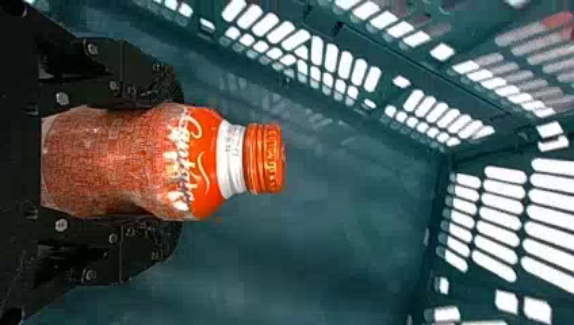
How far away from the viewer does the spot at (475, 42) sit in mm? Format: JSON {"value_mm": 187}
Order the orange bottle at (196, 163) and the spot at (558, 149) by distance to the camera: which is closest? Format: JSON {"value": "orange bottle at (196, 163)"}
What's the straight distance from the orange bottle at (196, 163) over to the spot at (455, 187) in mm? Format: JSON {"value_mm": 282}
How far away from the viewer does the spot at (424, 260) sit in mm? Format: JSON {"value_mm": 313}
distance from the spot at (475, 42) to the spot at (424, 260) in mm? Format: JSON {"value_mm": 224}
Camera distance of the spot at (186, 60) in mm? Format: JSON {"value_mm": 285}
